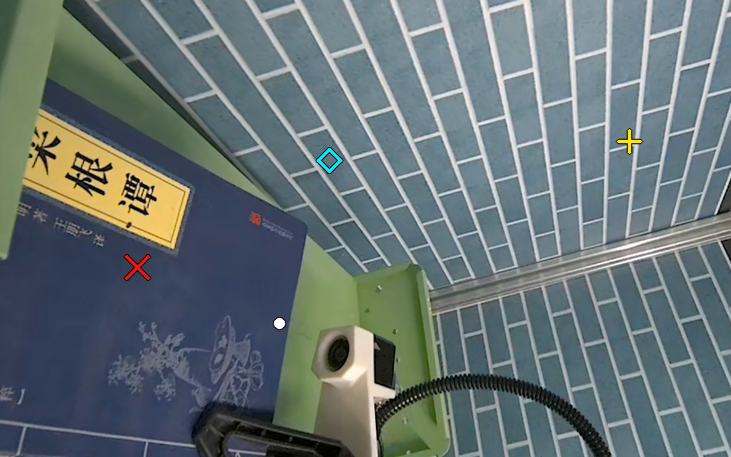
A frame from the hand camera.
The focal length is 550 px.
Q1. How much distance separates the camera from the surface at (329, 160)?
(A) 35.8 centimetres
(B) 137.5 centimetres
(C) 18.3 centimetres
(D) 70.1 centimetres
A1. (D)

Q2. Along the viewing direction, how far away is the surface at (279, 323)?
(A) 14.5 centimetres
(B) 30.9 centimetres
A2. (B)

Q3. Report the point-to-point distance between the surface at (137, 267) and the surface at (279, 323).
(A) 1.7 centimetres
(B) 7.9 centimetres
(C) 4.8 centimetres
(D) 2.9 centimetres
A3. (B)

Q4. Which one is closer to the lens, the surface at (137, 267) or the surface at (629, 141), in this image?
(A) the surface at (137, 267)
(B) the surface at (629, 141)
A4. (A)

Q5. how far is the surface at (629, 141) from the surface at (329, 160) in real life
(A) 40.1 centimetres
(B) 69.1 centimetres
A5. (A)

